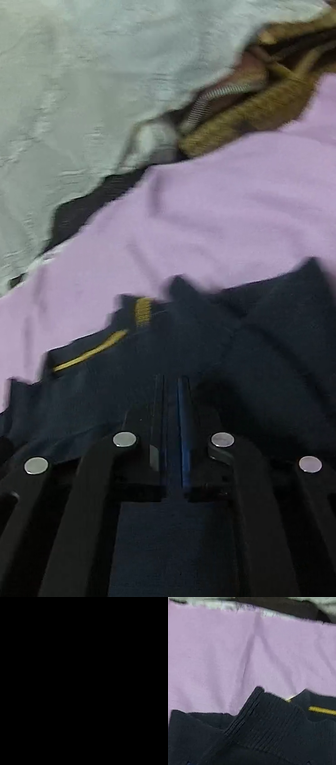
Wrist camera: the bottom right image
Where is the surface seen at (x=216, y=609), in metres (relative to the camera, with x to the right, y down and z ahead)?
(-0.061, -0.129, 0.311)

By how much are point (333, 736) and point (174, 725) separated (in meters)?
0.14

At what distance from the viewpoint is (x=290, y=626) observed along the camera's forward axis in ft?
0.95

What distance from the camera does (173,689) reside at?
181mm

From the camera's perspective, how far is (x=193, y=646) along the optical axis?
232 mm

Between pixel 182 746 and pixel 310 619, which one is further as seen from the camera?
pixel 310 619

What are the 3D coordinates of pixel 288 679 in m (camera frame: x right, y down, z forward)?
(0.043, -0.003, 0.217)

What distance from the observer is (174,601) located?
428 millimetres

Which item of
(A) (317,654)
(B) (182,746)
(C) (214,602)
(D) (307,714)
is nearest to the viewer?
(B) (182,746)

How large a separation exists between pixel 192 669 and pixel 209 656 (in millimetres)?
28

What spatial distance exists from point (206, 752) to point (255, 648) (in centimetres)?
15.4

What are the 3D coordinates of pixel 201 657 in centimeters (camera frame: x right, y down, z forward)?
(-5.9, -2.9, 22.0)

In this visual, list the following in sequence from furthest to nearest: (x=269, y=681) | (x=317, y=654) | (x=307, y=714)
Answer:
1. (x=317, y=654)
2. (x=269, y=681)
3. (x=307, y=714)

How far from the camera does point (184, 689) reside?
0.18 m

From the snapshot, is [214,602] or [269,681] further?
[214,602]

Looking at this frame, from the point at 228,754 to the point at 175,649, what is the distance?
154 mm

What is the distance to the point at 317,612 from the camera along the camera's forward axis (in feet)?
1.39

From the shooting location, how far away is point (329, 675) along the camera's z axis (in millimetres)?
226

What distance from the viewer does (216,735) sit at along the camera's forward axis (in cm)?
14.1

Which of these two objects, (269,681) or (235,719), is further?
(269,681)

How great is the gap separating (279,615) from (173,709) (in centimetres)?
25.1

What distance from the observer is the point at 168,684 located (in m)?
0.18

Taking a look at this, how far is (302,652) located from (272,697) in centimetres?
11.5
